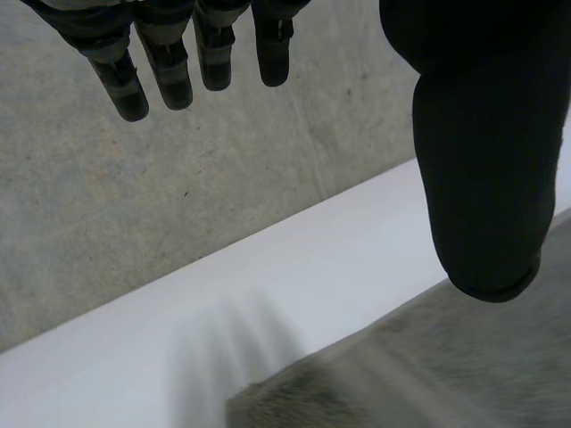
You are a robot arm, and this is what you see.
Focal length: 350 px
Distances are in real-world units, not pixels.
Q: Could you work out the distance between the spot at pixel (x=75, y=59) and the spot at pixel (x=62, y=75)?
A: 26 mm.
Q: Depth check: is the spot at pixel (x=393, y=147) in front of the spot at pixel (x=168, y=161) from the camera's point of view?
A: No.
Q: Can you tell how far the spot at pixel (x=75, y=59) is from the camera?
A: 440 mm.
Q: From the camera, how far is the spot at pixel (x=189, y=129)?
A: 504 mm.
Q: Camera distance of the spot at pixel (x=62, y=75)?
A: 439 mm.
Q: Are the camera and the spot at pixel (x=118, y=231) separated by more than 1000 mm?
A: No.
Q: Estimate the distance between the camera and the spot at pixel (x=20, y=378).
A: 374 mm.
